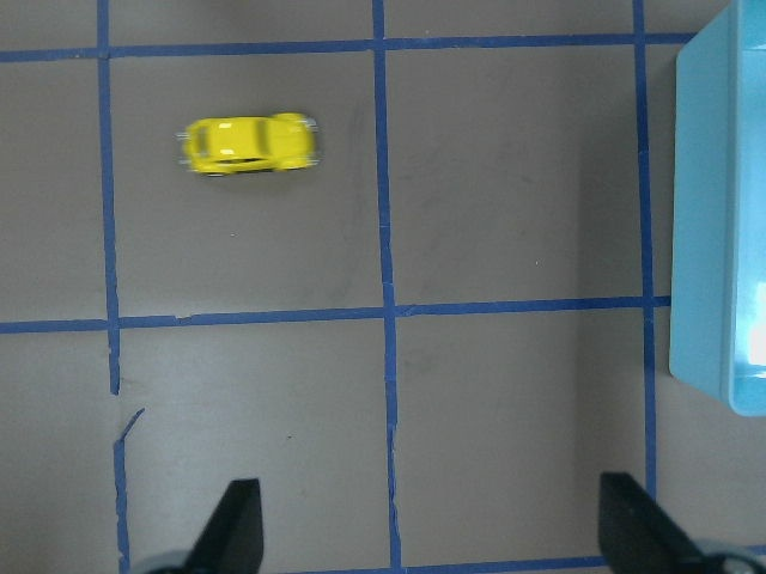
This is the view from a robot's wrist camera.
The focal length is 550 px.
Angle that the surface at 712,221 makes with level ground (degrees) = 87
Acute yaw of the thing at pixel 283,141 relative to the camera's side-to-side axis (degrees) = 7
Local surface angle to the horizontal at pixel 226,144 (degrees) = 3
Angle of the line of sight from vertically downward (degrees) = 2
